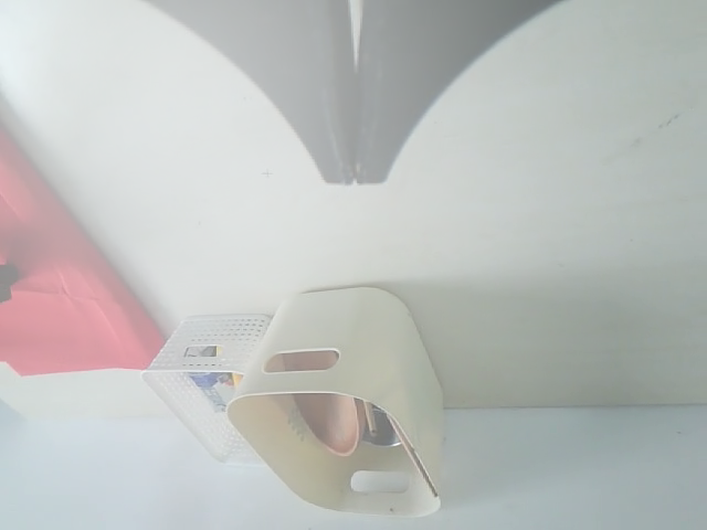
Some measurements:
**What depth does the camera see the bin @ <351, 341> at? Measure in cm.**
Seen from the camera, the bin @ <351, 341> lies at a depth of 50.8 centimetres.

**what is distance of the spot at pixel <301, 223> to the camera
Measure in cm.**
From the viewpoint of this photo, the spot at pixel <301, 223> is 52.5 centimetres away.

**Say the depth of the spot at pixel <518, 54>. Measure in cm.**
From where the picture was taken, the spot at pixel <518, 54> is about 37.4 centimetres away.

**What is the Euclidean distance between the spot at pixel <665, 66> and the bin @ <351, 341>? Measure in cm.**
The spot at pixel <665, 66> and the bin @ <351, 341> sit about 32.1 centimetres from each other.

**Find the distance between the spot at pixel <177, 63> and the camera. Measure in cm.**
The camera sees the spot at pixel <177, 63> at a depth of 42.9 centimetres.

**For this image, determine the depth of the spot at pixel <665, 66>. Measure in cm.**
Measured from the camera, the spot at pixel <665, 66> is 36.2 centimetres away.

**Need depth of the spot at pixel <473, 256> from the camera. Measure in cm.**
Seen from the camera, the spot at pixel <473, 256> lies at a depth of 51.1 centimetres.

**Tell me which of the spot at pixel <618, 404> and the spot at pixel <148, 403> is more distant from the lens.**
Between the spot at pixel <618, 404> and the spot at pixel <148, 403>, the greater distance from the camera belongs to the spot at pixel <148, 403>.

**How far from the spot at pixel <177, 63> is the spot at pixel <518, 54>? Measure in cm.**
The distance from the spot at pixel <518, 54> to the spot at pixel <177, 63> is 25.7 centimetres.

